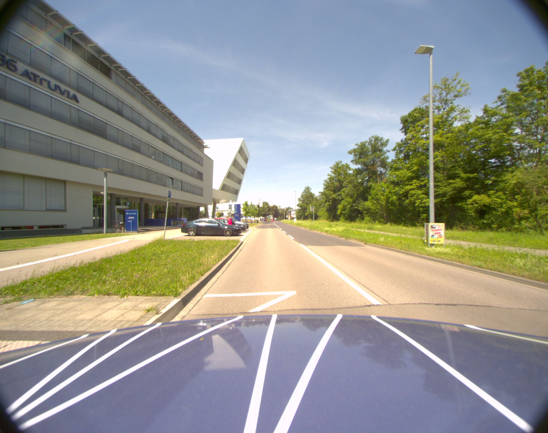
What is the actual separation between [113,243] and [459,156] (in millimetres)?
28884

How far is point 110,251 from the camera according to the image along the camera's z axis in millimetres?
8874

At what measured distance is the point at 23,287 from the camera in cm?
420

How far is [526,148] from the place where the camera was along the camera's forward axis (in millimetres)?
16408

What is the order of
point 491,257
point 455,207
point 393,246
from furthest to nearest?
point 455,207
point 393,246
point 491,257

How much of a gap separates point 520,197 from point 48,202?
38.1 m

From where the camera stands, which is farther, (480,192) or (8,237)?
(480,192)

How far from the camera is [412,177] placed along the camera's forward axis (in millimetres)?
27058

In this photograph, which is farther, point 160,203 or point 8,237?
point 160,203

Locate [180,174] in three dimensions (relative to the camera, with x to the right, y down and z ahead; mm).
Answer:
(-16137, -7439, 32637)

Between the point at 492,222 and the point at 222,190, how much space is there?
54.5 metres

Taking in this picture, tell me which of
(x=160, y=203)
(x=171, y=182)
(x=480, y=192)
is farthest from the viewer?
(x=160, y=203)

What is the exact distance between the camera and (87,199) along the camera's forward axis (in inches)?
727

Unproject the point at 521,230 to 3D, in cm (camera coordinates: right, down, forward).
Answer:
(1616, 81, 1260)

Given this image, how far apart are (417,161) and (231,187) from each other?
50367 millimetres

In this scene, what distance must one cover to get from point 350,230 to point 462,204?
36.0ft

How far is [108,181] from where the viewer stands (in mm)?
19814

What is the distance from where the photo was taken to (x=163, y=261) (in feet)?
21.7

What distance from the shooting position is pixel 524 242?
9840 mm

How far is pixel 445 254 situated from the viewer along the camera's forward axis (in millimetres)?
6965

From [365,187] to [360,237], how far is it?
3470 cm

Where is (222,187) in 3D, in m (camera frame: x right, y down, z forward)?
(-15.53, -9.26, 56.52)

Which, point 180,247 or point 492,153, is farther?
point 492,153
